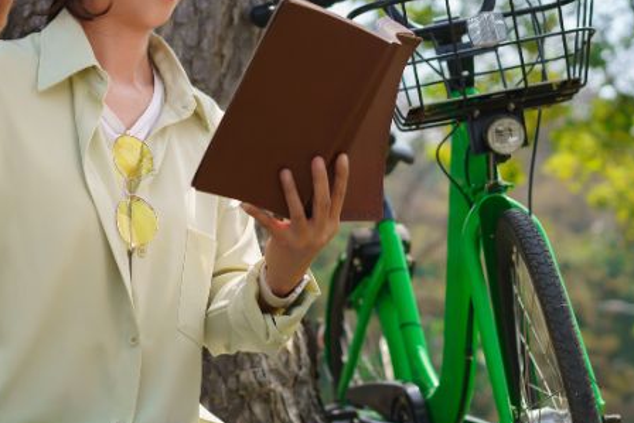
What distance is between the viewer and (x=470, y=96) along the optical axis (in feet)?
9.70

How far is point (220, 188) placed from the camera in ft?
7.37

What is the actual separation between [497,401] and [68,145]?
103cm

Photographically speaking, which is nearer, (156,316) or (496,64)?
(156,316)

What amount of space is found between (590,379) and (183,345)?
747mm

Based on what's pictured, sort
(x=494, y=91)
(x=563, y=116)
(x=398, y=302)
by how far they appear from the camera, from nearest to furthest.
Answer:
(x=494, y=91) < (x=398, y=302) < (x=563, y=116)

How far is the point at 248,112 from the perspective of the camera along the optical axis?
2203 mm

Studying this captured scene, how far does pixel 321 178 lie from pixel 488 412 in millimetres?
23158

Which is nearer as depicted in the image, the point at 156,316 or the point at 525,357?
the point at 156,316

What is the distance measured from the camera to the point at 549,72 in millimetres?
2948

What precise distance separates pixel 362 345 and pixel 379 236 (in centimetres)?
33

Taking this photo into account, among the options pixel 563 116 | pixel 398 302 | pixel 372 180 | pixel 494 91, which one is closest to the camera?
pixel 372 180

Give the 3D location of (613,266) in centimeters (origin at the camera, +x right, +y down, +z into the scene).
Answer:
(633, 118, 3036)

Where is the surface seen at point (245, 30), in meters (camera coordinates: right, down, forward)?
(-0.18, -0.45, 3.50)

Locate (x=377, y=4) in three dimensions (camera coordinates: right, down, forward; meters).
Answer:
(0.12, -0.42, 2.89)

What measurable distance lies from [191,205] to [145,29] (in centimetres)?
33

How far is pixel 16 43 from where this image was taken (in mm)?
2454

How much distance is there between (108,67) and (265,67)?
463 mm

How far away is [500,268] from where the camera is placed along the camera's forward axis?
2986mm

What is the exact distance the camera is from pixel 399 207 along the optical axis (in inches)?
714

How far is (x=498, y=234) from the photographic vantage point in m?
2.94

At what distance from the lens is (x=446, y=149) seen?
3.80 metres

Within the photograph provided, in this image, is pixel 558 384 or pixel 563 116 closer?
pixel 558 384
